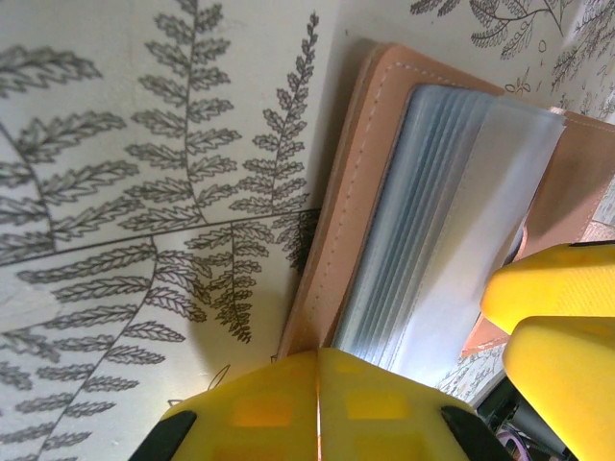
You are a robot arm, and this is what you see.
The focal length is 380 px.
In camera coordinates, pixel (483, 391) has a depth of 32.0 centimeters.
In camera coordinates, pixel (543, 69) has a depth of 12.2 centimeters.
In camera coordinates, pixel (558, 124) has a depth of 10.8 centimeters.
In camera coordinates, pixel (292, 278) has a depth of 8.0 centimeters.
